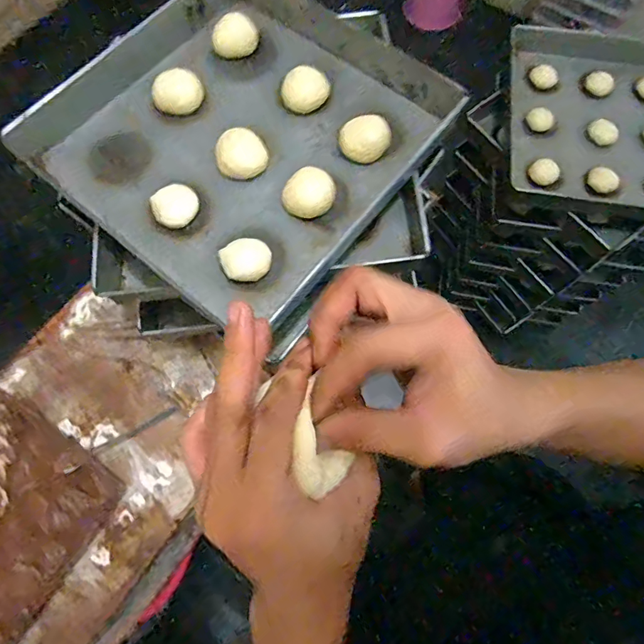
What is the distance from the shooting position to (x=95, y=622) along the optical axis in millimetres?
715

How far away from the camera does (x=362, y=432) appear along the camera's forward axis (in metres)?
0.244

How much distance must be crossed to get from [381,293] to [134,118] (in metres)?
0.532

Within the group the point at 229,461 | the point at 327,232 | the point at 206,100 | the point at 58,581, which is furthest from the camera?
the point at 58,581

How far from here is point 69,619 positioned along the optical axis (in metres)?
0.707

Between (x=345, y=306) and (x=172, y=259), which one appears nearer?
(x=345, y=306)

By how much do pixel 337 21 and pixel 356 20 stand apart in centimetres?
2.7

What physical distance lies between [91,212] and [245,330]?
0.440 m

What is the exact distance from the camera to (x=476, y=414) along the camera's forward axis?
23.4 cm

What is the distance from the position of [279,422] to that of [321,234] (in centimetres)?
37.0

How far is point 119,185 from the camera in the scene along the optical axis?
0.591m

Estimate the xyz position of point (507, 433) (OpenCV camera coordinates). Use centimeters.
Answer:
(9.4, 5.6, 23.8)

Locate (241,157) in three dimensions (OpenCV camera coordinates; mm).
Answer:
(-102, -210, 574)

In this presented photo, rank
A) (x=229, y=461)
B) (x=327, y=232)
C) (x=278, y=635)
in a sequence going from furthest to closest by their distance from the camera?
1. (x=327, y=232)
2. (x=278, y=635)
3. (x=229, y=461)

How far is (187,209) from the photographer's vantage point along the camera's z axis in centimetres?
56.6

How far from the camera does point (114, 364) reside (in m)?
0.795

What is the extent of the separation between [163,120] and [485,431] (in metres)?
0.588

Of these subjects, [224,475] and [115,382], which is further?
[115,382]

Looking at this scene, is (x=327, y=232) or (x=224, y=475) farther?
(x=327, y=232)

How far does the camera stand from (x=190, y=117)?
0.625m

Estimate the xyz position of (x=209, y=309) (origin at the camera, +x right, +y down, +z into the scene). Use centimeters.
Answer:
(-13.1, -1.6, 54.9)

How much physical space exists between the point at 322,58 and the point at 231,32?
13.2 centimetres

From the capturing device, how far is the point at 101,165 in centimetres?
59.6
